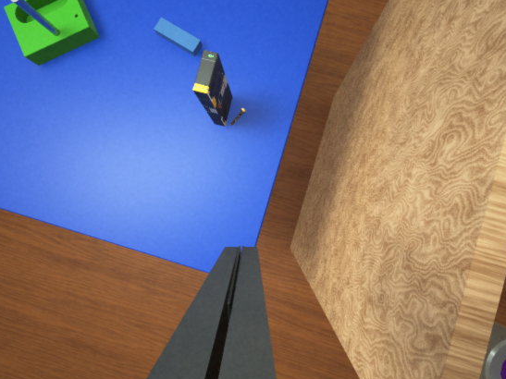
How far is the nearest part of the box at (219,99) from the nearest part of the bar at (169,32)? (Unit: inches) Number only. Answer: 2.8
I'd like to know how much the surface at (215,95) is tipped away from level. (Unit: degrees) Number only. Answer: 90
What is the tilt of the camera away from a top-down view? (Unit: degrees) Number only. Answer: 6
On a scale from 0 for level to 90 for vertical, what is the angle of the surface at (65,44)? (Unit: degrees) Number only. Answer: 90
